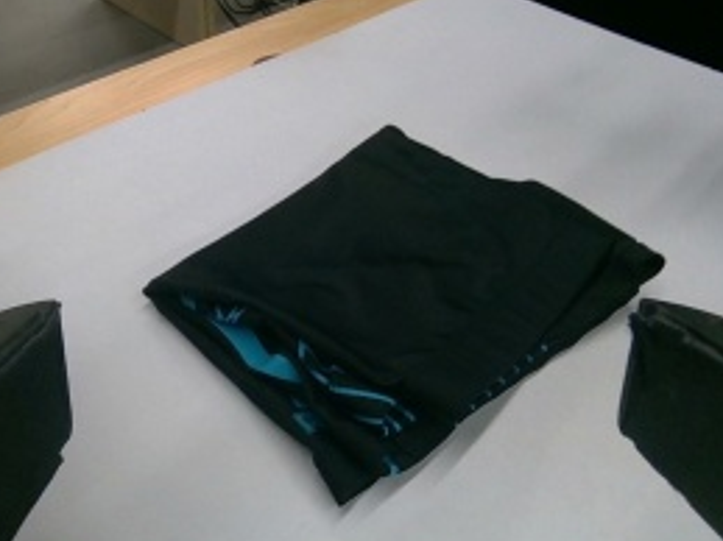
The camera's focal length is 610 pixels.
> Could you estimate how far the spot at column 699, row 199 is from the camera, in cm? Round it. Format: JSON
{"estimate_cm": 42}
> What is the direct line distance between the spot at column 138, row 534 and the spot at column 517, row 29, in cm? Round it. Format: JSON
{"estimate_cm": 52}
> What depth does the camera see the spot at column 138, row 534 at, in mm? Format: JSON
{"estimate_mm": 222}
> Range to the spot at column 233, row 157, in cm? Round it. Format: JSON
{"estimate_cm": 40}
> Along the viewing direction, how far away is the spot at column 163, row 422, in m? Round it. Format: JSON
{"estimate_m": 0.26}
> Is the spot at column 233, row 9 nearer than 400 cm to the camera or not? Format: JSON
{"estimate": true}
